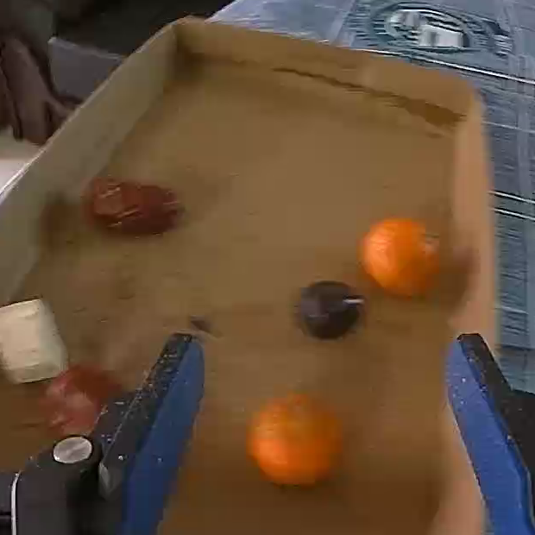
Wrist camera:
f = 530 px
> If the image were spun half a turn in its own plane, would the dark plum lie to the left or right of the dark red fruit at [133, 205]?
Left
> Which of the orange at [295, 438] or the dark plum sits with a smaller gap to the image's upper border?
The dark plum
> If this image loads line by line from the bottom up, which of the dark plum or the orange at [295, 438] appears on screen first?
The orange
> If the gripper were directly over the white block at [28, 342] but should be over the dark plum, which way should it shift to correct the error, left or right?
Right
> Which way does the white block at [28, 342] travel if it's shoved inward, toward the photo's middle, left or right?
Right
